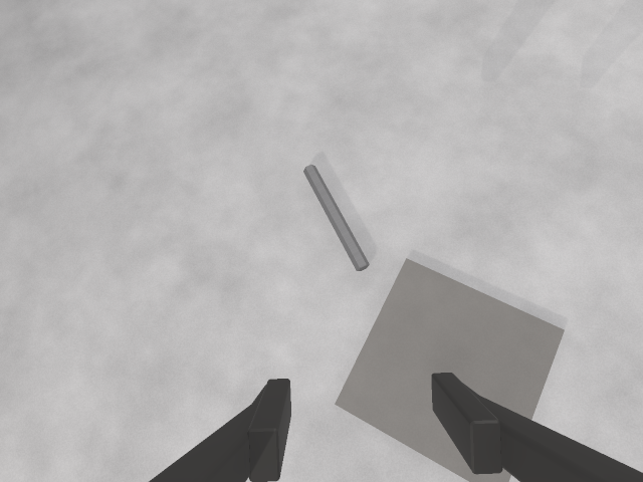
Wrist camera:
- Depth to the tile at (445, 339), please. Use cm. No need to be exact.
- 23 cm
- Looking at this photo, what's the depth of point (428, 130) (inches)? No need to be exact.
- 11 in
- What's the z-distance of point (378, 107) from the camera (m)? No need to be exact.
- 0.29 m
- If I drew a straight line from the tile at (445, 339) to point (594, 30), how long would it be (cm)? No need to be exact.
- 24 cm
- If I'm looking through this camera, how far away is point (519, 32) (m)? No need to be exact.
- 0.30 m
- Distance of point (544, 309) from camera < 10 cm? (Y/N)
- N
